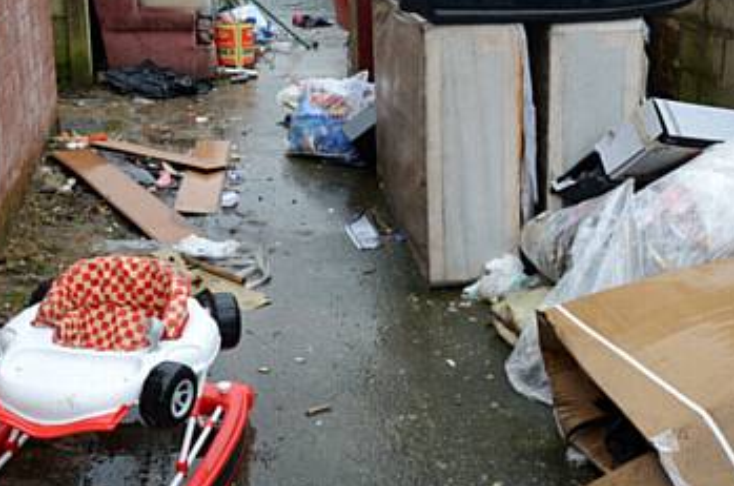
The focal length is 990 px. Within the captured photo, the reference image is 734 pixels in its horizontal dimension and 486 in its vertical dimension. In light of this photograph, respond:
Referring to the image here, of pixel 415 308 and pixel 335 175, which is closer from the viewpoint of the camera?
pixel 415 308

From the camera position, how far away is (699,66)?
5.16 m

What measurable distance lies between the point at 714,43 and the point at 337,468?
10.4ft

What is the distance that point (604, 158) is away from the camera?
4.19 m

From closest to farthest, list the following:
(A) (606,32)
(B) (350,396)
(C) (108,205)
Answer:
(B) (350,396) → (A) (606,32) → (C) (108,205)

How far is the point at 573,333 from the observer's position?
9.12ft

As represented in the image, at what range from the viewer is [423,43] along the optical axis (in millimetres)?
4113

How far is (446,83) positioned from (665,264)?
1234 millimetres

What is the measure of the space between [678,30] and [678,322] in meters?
3.08

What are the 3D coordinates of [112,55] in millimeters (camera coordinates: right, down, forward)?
(-2208, -1636, 8730)

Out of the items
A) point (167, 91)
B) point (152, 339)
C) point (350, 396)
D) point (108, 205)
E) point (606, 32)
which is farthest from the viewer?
point (167, 91)

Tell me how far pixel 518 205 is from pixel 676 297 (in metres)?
1.51

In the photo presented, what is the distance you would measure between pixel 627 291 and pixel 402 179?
6.85 feet

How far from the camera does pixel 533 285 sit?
4.19 metres

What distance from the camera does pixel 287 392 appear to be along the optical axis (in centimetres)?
358

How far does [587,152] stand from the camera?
14.2 feet

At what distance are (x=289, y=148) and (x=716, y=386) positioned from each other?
4583 mm

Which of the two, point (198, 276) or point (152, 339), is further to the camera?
point (198, 276)

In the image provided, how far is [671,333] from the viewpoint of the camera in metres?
2.70

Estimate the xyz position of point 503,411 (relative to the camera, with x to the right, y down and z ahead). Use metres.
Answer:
(0.47, 0.58, 3.40)

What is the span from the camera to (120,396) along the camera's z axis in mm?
2606

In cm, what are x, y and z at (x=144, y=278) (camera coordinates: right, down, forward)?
(-65, 10, 297)
